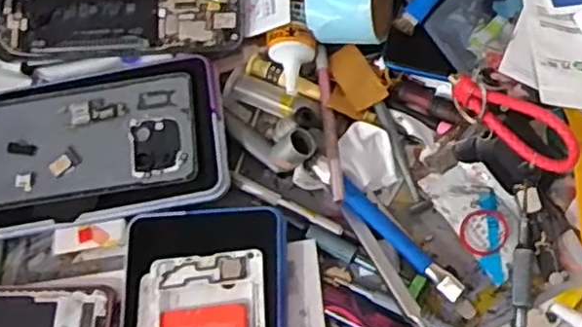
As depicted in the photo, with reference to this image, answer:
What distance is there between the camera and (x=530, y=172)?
40.2 centimetres

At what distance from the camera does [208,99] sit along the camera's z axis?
1.449 feet

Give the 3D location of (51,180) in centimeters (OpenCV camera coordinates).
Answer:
(-15.1, 1.1, 45.1)

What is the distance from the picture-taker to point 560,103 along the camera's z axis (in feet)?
1.233

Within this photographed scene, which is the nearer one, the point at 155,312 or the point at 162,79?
the point at 155,312

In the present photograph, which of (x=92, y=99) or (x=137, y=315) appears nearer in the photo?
(x=137, y=315)

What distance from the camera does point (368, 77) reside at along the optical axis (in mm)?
443

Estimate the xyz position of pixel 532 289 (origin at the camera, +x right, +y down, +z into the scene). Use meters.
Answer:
(0.150, 0.079, 0.395)

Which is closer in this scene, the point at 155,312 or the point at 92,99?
the point at 155,312

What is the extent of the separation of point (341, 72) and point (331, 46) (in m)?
0.024

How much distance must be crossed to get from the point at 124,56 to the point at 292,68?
0.114 metres

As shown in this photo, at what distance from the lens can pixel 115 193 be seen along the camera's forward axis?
0.438 m

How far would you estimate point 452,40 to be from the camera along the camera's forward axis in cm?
42.5

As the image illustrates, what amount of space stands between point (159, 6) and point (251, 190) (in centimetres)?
13.8

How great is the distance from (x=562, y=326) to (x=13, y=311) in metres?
0.344

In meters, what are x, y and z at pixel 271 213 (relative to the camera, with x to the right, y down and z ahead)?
(-0.011, 0.031, 0.413)

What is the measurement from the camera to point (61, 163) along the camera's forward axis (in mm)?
452

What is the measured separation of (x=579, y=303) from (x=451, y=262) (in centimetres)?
8.4

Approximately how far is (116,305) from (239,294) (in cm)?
7.8

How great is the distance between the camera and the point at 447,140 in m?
0.422

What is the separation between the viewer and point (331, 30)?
1.439ft
